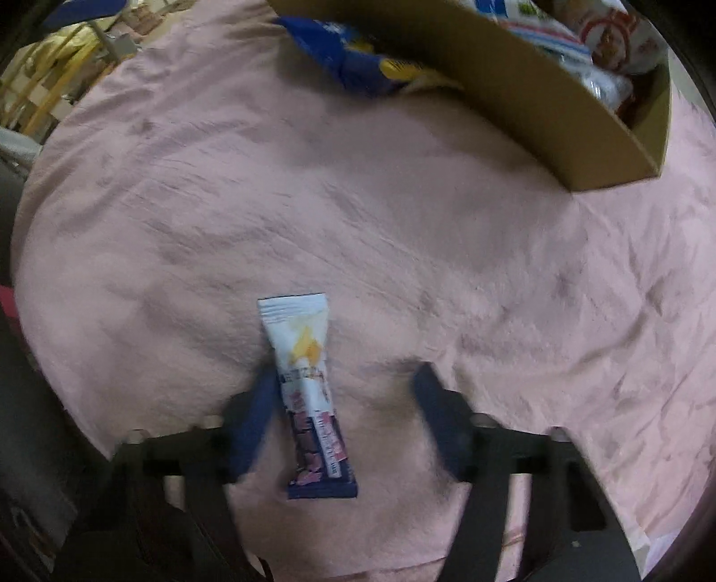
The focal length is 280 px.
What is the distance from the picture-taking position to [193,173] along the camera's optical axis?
0.13 m

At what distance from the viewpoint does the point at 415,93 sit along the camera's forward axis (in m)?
0.14

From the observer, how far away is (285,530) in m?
0.10

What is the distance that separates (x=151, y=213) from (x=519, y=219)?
20.7cm

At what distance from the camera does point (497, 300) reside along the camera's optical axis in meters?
0.12

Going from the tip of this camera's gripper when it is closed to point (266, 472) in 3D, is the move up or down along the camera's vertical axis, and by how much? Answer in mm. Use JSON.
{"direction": "down", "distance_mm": 42}

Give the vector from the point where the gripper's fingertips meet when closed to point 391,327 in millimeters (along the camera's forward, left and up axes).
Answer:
(-10, -18, 24)

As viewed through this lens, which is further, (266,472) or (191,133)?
(191,133)

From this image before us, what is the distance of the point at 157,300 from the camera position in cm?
11.7

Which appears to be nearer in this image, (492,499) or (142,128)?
(492,499)

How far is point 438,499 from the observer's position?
0.321ft

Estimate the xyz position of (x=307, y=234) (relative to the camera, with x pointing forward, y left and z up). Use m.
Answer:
(0.124, 0.018, 0.029)

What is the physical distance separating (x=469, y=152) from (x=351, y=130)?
0.07 meters

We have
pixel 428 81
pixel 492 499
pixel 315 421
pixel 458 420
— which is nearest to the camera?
pixel 492 499

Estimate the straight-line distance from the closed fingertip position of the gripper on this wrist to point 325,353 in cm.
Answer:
2.3

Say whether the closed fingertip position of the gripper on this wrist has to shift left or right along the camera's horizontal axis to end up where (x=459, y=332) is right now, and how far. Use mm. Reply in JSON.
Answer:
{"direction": "right", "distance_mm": 51}

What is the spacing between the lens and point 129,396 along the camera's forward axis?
0.11 meters

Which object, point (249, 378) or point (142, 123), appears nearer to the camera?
point (249, 378)

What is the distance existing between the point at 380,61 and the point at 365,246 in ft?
0.32

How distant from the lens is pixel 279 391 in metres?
0.11

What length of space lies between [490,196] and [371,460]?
0.14 metres

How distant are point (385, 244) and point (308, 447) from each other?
0.09 metres

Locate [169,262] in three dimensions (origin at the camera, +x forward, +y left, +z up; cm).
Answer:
(12.0, 9.1, 1.8)

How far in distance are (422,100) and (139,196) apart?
7.25 inches

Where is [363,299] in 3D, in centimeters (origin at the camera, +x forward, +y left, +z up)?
(12.0, -0.7, 0.0)

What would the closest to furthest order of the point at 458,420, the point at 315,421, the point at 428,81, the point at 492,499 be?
1. the point at 492,499
2. the point at 458,420
3. the point at 315,421
4. the point at 428,81

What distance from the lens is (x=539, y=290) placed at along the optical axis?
0.12m
